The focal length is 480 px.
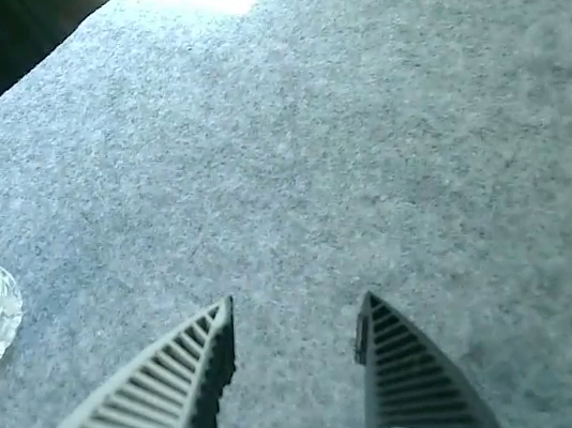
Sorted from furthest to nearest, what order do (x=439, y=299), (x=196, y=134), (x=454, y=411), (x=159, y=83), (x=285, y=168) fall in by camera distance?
(x=159, y=83), (x=196, y=134), (x=285, y=168), (x=439, y=299), (x=454, y=411)

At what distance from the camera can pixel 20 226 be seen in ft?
0.881

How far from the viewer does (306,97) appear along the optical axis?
259mm

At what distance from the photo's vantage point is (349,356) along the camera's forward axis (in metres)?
0.176

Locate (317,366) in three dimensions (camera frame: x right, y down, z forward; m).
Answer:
(0.012, 0.057, 0.178)

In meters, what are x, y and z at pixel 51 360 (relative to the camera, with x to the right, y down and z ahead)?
(-0.105, 0.065, 0.214)

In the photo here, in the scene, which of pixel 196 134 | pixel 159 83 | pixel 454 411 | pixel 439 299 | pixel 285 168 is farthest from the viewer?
pixel 159 83

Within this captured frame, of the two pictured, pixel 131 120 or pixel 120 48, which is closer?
pixel 131 120

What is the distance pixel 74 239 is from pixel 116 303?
52mm

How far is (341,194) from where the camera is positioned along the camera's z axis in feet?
0.715

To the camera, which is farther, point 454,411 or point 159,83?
point 159,83

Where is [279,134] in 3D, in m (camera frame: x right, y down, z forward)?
(-0.004, -0.041, 0.250)

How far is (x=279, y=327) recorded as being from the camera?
19.1 cm

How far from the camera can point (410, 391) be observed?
3.69 inches

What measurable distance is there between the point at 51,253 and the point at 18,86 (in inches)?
6.62

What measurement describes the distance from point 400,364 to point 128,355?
140 millimetres

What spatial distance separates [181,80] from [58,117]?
3.43 inches

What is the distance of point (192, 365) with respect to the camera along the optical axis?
0.329 feet

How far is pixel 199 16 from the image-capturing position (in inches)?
13.10

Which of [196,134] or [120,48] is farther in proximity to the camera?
[120,48]

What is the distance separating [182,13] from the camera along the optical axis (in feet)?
1.118

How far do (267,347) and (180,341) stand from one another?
84 mm

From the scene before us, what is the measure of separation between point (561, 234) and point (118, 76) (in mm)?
274
